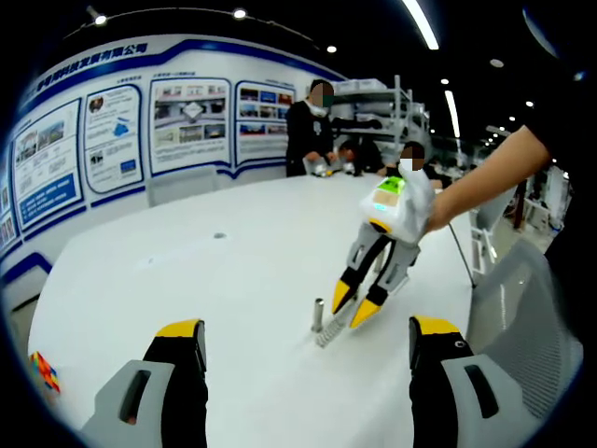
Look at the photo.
The surface at (313, 252): more than 80 centimetres from the lens or not? No.
I need to know: is the surface at (248, 98) over 100 centimetres from the camera? Yes.
What's the camera depth reading for the surface at (148, 277) in centimeters? Roughly is fine. Say it as you would aloud. Thirty-two centimetres.
I want to know how far the surface at (145, 206) is from the camera. Answer in centimeters. Roughly is fine. Say it as you would aloud. One hundred fifty-six centimetres.
Is the surface at (163, 124) nearer the camera than the surface at (457, 232), or is it the reverse? The surface at (457, 232).
Distance between the surface at (148, 277) and the surface at (248, 98) please
Answer in centimeters. Roughly is fine. Say it as you would aloud. Two hundred thirty-nine centimetres.
Depth reading at the surface at (346, 96) in centimeters? Roughly is fine. Say it as you would aloud. Two hundred thirty-three centimetres.
